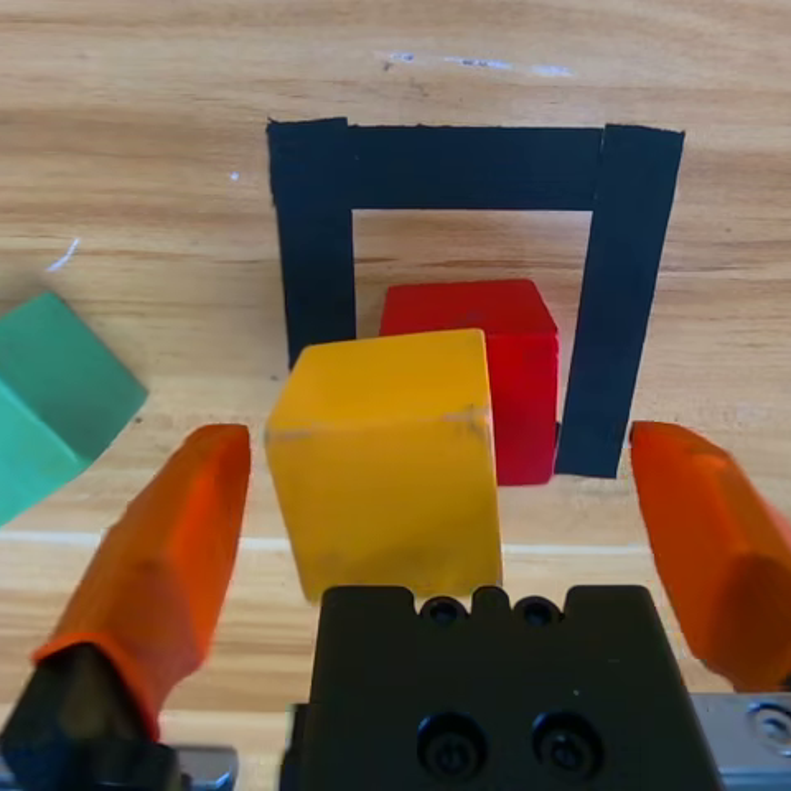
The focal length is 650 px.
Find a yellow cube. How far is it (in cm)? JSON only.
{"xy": [379, 463], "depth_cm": 10.9}
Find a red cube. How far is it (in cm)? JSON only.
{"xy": [526, 399], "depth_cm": 14.7}
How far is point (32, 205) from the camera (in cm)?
16.8
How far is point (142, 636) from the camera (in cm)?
8.9
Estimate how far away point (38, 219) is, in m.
0.170
